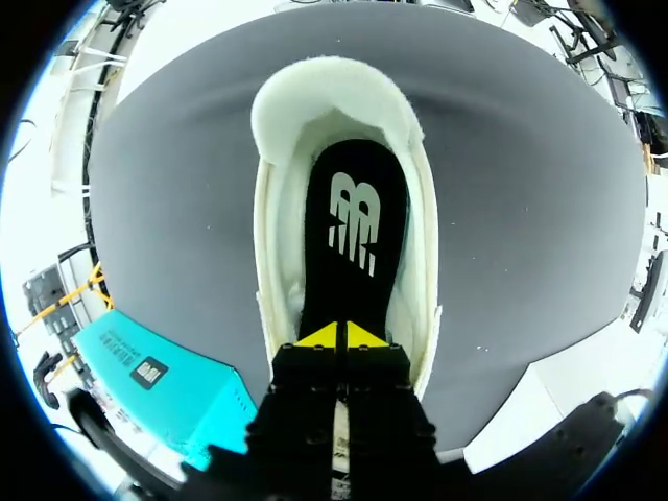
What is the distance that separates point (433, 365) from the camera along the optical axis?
196mm

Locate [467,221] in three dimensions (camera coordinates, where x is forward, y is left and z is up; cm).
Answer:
(15.4, -10.2, 1.9)

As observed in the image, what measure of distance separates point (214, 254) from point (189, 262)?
43 mm

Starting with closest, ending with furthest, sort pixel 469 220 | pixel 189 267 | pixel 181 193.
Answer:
pixel 469 220 → pixel 181 193 → pixel 189 267

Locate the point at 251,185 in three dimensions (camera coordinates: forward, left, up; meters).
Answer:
(0.169, 0.073, 0.050)

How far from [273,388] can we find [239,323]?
173 millimetres

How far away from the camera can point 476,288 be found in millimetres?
168

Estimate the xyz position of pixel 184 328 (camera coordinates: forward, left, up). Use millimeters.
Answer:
(236, 216, -115)

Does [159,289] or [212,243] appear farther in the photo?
[159,289]

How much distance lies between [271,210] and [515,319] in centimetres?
25.2

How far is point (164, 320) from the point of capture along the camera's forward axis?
24.2cm

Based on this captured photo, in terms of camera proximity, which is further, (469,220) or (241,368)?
(241,368)

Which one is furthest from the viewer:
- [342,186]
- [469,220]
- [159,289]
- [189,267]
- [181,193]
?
[159,289]

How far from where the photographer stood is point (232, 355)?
231 millimetres

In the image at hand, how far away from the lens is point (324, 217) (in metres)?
0.125

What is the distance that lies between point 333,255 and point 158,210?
223 millimetres

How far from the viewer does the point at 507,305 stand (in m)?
0.167

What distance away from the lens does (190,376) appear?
201 millimetres

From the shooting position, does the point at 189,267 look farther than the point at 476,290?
Yes

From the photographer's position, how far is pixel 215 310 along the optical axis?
0.699 ft

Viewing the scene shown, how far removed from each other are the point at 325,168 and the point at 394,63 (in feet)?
0.377

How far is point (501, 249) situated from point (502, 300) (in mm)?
54

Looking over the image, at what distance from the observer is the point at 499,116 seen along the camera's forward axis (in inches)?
4.89
